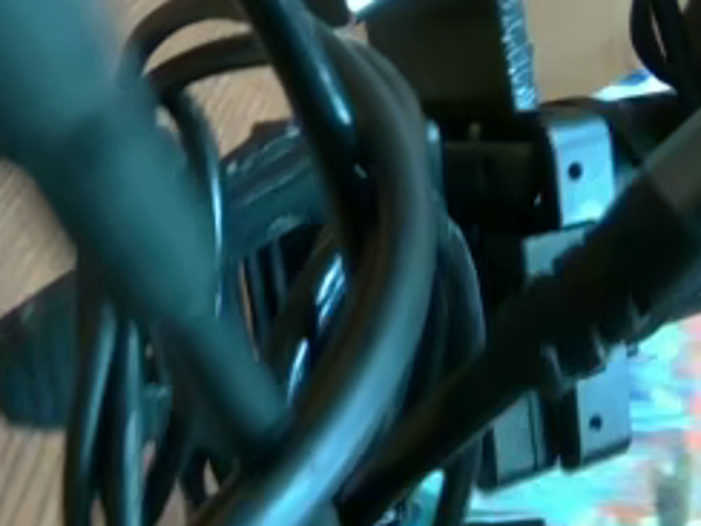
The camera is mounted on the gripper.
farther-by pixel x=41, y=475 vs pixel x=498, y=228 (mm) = 273
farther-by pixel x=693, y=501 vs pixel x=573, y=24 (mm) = 397
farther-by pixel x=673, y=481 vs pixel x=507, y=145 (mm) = 1052
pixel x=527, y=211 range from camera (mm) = 167
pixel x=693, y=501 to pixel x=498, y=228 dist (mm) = 1183
